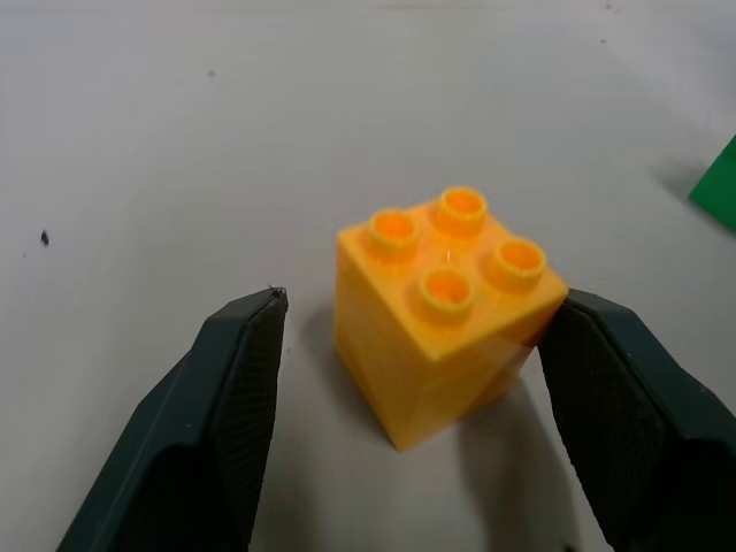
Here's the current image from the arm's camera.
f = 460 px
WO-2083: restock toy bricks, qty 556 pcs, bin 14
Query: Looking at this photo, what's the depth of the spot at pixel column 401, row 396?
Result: 8.2 centimetres
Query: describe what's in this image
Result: A yellow-orange toy brick with four studs on top sits between two dark gripper fingers over a light grey surface, with part of a green object at the right edge.
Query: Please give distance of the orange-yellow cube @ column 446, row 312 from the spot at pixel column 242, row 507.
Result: 4.3 centimetres
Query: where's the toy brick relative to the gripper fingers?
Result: It's between the two gripper fingers, next to the right one.
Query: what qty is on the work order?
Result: 556 pcs
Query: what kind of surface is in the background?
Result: A plain, light grey surface with a few dark specks
